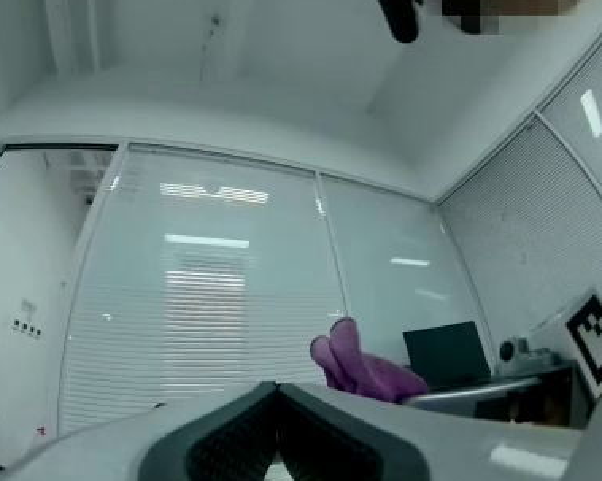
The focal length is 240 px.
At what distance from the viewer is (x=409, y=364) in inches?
45.39

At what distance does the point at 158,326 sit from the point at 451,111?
2871mm

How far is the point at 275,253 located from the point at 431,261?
1.226m

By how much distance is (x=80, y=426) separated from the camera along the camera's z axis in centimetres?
47.6

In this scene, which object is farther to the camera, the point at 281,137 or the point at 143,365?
the point at 281,137

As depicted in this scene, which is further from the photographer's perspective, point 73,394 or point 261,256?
point 261,256

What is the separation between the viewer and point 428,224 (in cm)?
196.2

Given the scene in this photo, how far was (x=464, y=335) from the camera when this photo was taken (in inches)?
47.08

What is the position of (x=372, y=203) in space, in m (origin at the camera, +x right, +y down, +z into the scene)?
(0.535, -0.277, 1.780)

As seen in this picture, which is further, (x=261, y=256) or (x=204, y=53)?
(x=204, y=53)

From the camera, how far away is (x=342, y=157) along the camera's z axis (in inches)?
76.41

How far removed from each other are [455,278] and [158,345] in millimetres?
2023

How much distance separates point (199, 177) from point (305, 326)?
39.68 inches

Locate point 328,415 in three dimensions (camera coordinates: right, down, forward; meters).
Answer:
(0.011, 0.061, 0.071)

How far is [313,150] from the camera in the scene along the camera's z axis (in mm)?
1838

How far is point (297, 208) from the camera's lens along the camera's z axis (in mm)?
1451

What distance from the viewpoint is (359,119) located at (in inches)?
100.42

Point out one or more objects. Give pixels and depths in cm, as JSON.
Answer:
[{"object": "cloth", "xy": [364, 370], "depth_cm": 14.5}]
